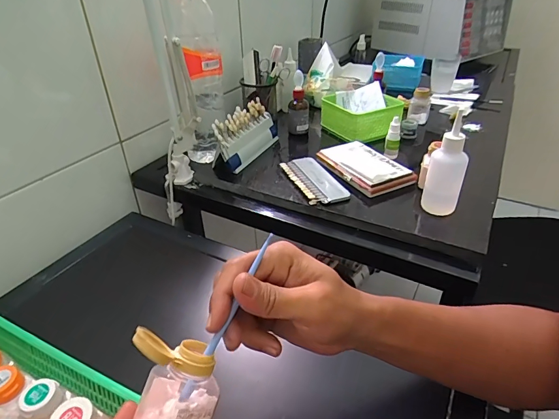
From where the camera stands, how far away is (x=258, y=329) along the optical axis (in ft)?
0.97

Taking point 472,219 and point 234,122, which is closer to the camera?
point 472,219

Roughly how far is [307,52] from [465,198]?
710 mm

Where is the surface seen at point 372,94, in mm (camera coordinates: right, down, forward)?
(205, -254, 824)

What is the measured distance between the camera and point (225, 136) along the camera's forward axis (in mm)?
652

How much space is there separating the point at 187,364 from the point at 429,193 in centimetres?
41.2

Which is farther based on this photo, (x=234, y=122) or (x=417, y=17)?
(x=417, y=17)

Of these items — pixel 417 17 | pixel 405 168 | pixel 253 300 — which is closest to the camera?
pixel 253 300

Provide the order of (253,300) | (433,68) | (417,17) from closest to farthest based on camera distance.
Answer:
(253,300) → (433,68) → (417,17)

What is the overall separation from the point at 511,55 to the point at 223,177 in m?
1.59

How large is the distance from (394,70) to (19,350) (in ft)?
3.37

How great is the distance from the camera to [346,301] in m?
0.30

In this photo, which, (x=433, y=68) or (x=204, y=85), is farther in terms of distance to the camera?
(x=433, y=68)

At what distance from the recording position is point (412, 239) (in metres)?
0.52

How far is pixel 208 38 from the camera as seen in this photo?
25.65 inches

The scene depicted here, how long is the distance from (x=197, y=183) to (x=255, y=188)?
120 millimetres

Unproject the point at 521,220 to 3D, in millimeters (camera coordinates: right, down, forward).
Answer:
(718, 32, 1109)

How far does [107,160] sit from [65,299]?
0.26m

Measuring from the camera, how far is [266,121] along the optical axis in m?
0.77

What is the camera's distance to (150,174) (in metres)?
0.74

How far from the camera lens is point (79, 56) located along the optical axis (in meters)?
0.94

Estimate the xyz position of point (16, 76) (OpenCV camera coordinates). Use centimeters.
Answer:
(-70.4, -35.6, 100.1)

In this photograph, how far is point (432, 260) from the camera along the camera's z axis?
51.4cm
